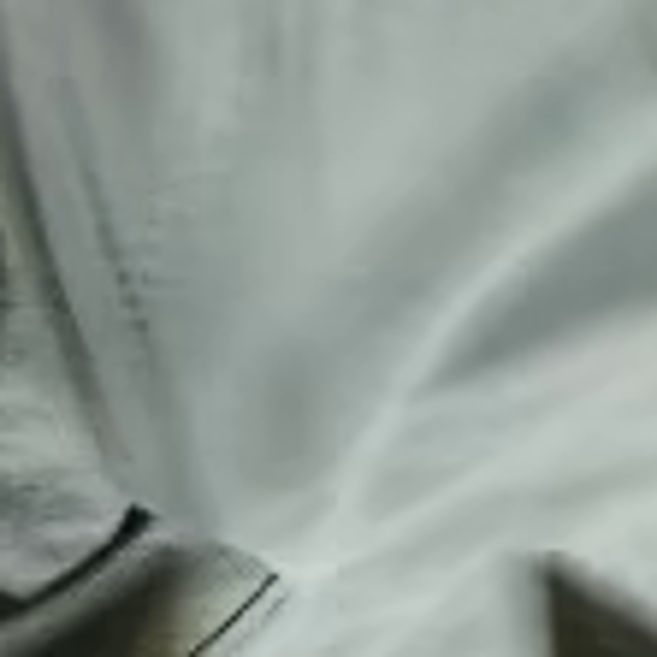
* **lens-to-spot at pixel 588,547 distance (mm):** 272
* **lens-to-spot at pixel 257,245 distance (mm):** 201
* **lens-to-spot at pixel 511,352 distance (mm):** 236
